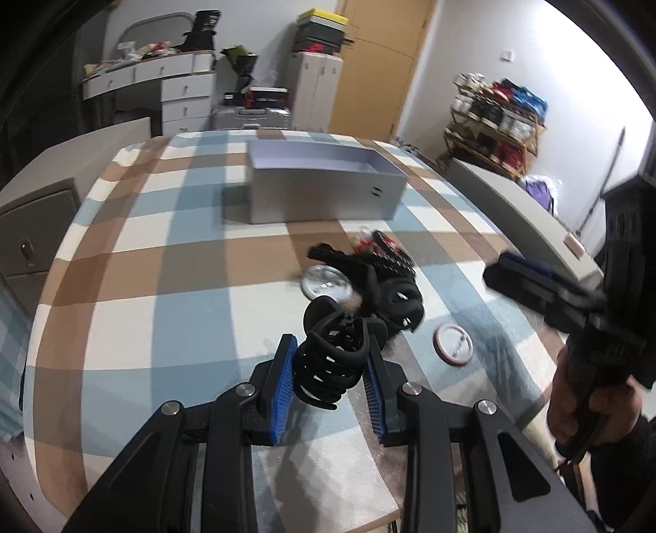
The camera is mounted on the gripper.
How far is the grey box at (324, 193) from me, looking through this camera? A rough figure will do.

25 centimeters

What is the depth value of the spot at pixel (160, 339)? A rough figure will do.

14 centimeters

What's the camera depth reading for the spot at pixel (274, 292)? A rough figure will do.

20 centimeters

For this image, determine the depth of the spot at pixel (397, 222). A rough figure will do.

31 centimeters

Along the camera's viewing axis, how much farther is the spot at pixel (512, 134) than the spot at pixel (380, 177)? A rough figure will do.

69 centimeters

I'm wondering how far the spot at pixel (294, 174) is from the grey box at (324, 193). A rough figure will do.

4 centimeters

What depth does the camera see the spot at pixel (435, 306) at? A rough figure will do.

22 centimeters

